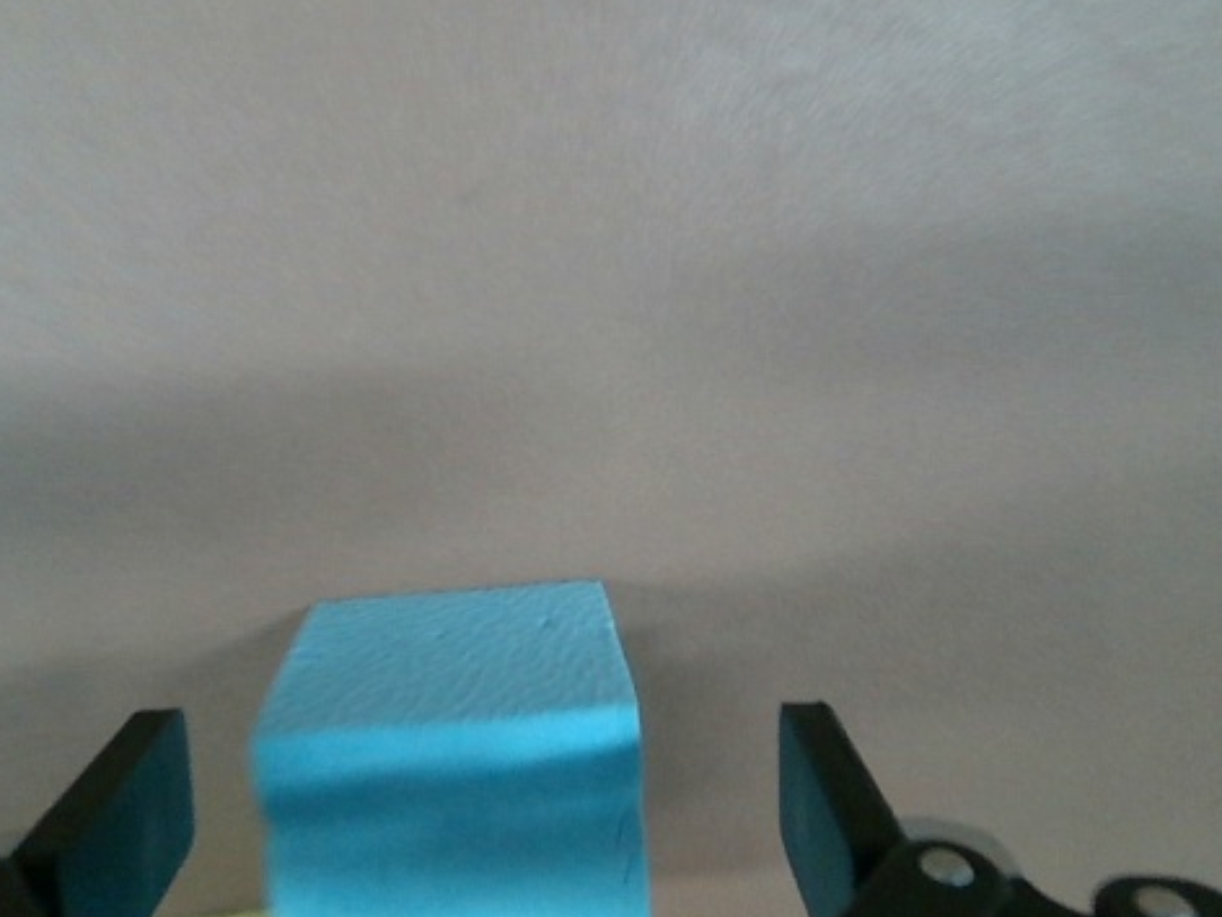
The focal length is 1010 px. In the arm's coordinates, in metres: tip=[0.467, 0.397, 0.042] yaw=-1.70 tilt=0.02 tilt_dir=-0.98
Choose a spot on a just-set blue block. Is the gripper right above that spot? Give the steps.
Just-set blue block: pixel (451, 778)
Spot straight below the gripper: (489, 718)
Gap right in the picture ≈ -0.005 m
Gap up in the picture ≈ -0.004 m
Picture right, in the arm's axes = (cos(yaw), sin(yaw)) = (cos(-1.70), sin(-1.70)) = (-0.129, -0.992)
Picture up, in the arm's axes = (-sin(yaw), cos(yaw)) = (0.992, -0.129)
Move = gap right × picture right + gap up × picture up = -0.005 × (-0.129, -0.992) + (-0.004) × (0.992, -0.129) = (-0.003, 0.005) m
New position = tip + move = (0.467, 0.397) + (-0.003, 0.005) = (0.464, 0.402) m
Length of the move = √((-0.003)² + 0.005²) = 0.006 m
Lined up (within 0.02 m)? 0.006 < 0.02, so yes
